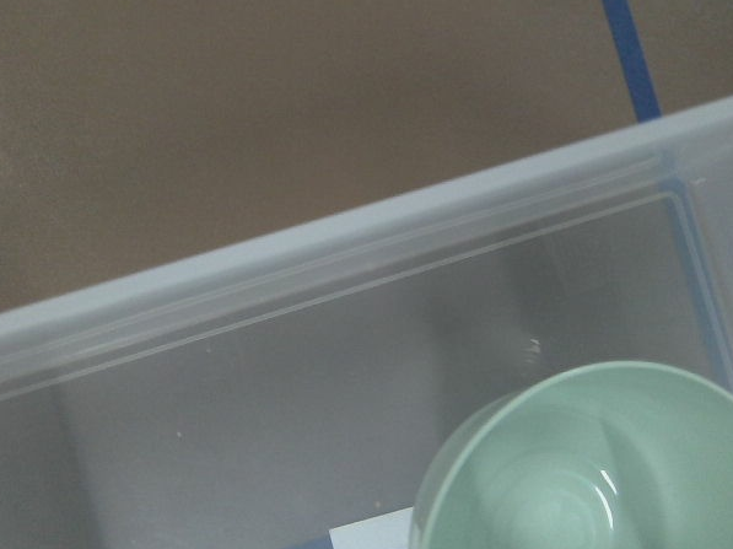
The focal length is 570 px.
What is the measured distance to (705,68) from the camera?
236 millimetres

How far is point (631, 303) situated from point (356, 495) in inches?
5.31

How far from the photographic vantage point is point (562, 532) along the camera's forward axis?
210 mm

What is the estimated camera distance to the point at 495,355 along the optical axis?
0.749 ft

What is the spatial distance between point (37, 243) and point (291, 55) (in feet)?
0.408

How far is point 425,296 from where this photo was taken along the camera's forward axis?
0.228 m

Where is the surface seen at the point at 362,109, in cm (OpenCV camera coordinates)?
(-0.1, -6.6, 23.0)

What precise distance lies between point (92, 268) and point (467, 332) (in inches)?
5.90

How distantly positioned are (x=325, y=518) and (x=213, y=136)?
15.7cm

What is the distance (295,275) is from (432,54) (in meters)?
0.105

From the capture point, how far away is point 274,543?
8.80 inches

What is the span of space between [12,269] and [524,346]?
204 mm

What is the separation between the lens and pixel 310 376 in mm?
226

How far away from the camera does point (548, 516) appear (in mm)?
211

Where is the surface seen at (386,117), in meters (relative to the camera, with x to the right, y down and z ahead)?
(0.008, -0.063, 0.230)

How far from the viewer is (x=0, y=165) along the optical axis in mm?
225

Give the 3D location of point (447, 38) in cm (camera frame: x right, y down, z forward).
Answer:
(3.3, -9.6, 23.2)

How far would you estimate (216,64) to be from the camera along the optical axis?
0.228 metres
